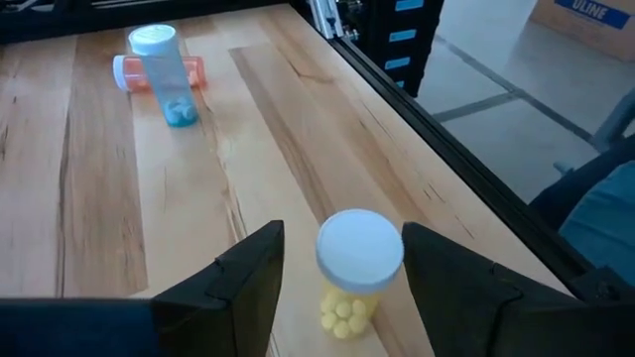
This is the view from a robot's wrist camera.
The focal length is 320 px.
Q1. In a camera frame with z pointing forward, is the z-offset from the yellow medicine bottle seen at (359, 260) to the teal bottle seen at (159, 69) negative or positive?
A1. Positive.

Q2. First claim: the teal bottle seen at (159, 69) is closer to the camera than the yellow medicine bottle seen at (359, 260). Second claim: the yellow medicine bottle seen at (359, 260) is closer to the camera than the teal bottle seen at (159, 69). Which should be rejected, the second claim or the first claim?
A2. The first claim.

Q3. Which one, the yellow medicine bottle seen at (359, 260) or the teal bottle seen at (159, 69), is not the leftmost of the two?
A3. The yellow medicine bottle.

